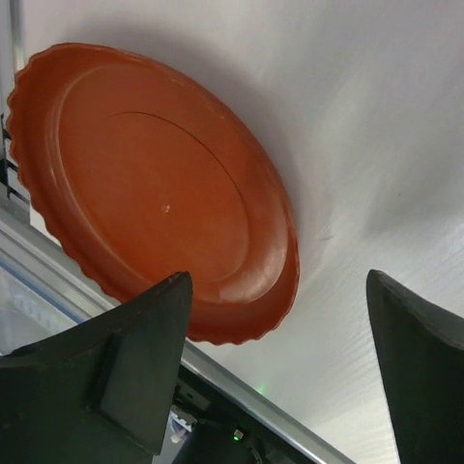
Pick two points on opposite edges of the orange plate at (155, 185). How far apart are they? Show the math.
Physical size ≈ 16.5 cm
Edge pixels: (27, 62), (283, 317)
Size in pixels = √((283 − 27)² + (317 − 62)²) = 361 px
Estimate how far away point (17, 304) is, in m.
0.38
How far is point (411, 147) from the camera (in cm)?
13.0
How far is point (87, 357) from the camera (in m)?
0.07
